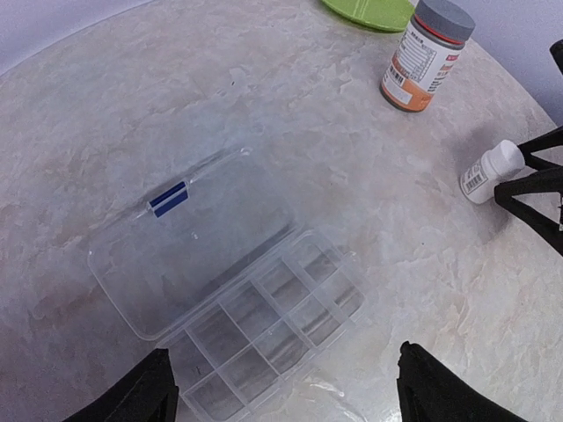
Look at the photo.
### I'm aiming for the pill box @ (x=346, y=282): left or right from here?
Right.

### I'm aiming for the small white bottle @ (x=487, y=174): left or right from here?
Right.

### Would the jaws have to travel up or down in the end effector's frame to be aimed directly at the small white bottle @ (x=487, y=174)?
Up.

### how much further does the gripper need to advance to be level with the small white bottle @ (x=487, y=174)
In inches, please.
5.5 inches.

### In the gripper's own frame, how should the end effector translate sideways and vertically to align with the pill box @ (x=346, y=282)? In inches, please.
Right by 1.6 inches; down by 1.7 inches.

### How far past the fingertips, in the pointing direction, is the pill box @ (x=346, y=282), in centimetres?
9.7 centimetres.

